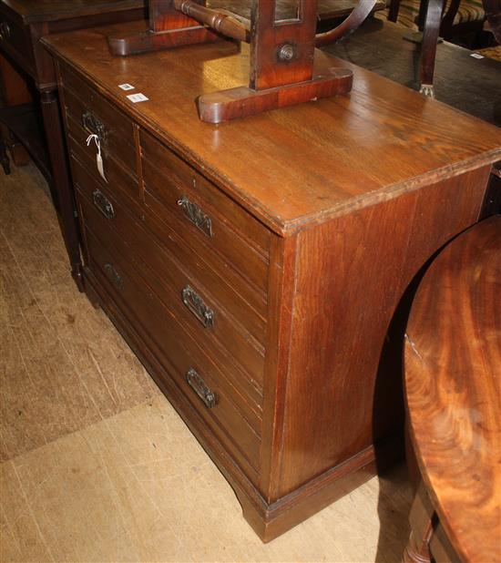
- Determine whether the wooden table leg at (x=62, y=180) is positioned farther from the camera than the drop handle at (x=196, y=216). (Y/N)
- Y.
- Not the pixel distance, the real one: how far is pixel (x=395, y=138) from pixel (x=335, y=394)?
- ~1.8 ft
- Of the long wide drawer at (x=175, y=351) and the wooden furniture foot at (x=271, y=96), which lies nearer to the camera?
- That would be the wooden furniture foot.
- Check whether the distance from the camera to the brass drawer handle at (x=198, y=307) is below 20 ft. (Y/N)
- Y.
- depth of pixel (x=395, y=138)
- 6.3 ft or so.
